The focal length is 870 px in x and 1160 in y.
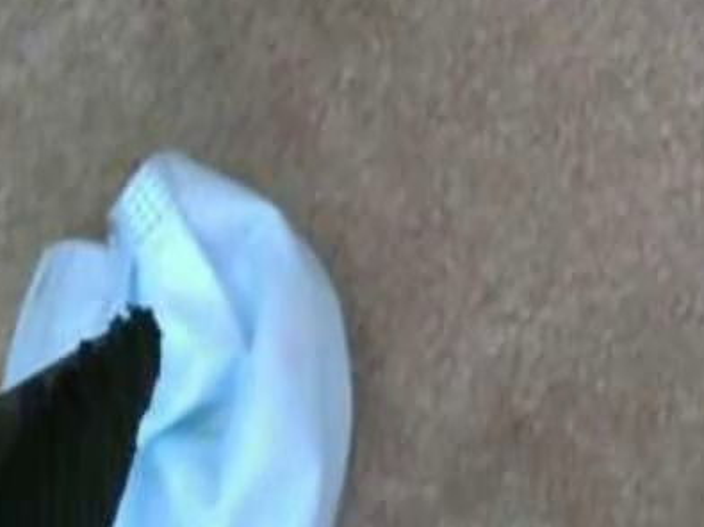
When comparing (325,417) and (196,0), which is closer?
(325,417)

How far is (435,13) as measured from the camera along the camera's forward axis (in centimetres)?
19.4

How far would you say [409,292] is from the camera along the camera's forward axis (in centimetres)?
19.5

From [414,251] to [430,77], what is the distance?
2.9 cm

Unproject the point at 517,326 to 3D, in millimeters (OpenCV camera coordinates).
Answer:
(36, 10, 186)

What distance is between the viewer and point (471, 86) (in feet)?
0.627

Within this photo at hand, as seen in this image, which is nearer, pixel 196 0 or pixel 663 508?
pixel 663 508

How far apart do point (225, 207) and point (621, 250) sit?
0.272ft

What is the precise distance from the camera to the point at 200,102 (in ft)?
0.706

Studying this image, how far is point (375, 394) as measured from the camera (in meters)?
0.197

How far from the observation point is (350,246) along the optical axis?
20.0 centimetres

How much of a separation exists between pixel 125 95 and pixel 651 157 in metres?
0.126

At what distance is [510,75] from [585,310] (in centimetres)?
4.1

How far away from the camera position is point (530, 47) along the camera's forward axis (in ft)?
0.612

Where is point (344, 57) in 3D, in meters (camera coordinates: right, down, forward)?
(-0.001, -0.035, 0.202)

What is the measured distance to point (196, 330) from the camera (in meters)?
0.178

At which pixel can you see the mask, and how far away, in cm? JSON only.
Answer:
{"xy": [212, 502], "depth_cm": 17.2}
